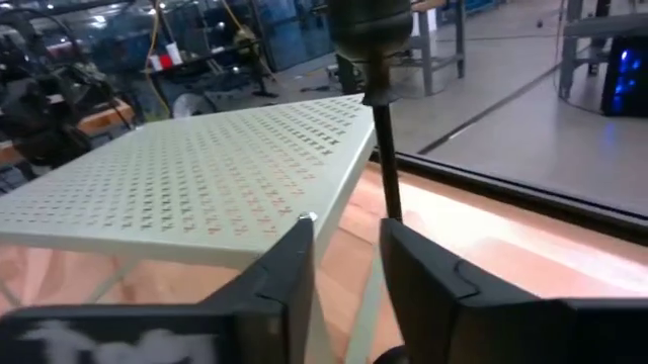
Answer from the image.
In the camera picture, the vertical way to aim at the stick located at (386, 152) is up.
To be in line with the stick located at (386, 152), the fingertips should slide 1 cm right.
